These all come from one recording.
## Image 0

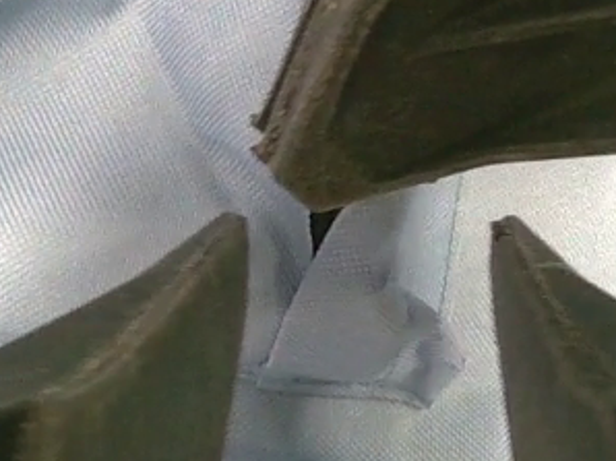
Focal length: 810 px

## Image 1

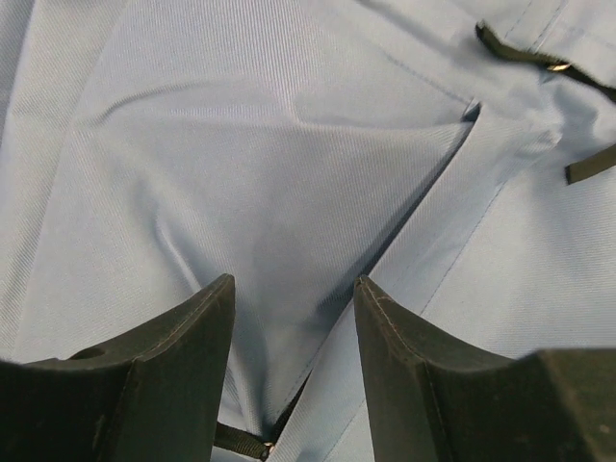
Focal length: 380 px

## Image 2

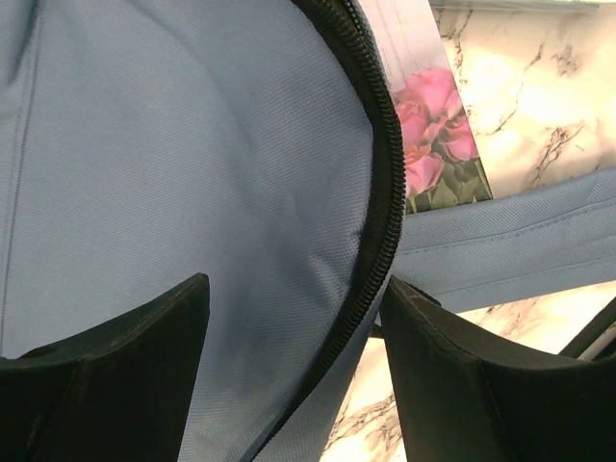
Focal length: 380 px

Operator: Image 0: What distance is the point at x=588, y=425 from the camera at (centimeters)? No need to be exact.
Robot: 7 cm.
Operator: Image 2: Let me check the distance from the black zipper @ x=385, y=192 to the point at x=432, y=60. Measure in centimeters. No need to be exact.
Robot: 8 cm.
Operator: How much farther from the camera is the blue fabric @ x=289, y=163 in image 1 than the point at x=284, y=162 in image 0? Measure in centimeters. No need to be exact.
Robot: 6 cm.
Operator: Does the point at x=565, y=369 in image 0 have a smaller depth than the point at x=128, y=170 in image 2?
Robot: Yes.
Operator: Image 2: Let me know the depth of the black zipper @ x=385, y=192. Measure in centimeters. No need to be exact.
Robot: 13 cm.
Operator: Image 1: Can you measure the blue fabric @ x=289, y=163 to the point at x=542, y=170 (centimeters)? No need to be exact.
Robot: 12 cm.
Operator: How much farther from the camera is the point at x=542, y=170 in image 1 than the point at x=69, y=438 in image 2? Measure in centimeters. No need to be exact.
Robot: 11 cm.
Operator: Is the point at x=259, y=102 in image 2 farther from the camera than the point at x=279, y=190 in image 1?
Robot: No.
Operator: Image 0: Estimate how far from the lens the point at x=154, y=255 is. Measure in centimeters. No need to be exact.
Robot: 17 cm.
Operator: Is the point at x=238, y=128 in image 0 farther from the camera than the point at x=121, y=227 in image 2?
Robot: No.
